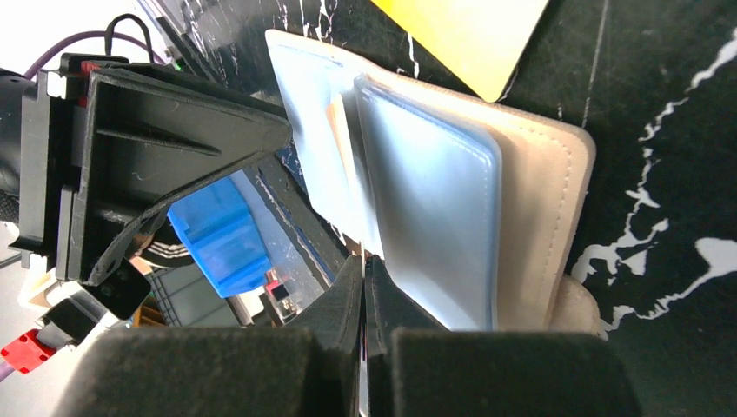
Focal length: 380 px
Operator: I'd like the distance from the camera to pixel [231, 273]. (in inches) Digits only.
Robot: 27.1
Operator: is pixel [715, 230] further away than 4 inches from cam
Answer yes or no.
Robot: No
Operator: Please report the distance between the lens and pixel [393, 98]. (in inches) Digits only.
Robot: 4.3
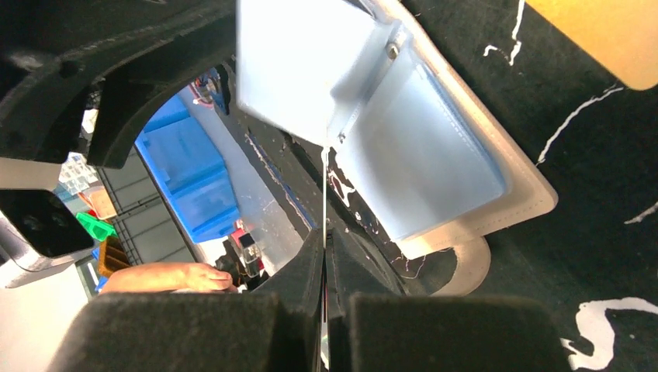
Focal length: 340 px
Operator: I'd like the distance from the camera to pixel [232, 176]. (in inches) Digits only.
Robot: 23.3
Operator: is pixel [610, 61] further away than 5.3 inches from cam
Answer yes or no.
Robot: No
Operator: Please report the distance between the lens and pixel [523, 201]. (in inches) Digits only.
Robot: 4.4
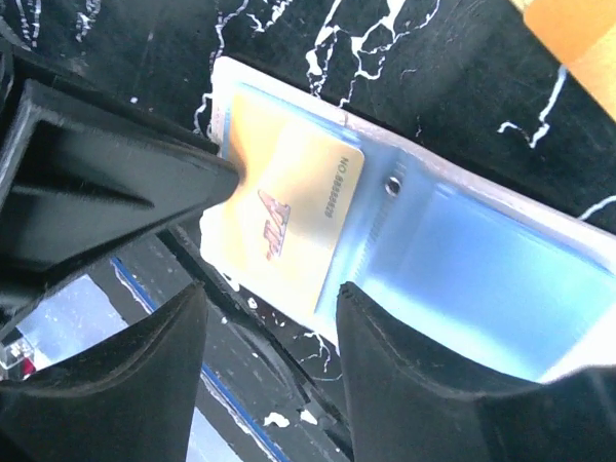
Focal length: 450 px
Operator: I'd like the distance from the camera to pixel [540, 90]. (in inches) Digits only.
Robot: 4.5
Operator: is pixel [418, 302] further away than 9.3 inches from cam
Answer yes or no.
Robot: No
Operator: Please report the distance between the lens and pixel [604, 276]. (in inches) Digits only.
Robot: 4.7
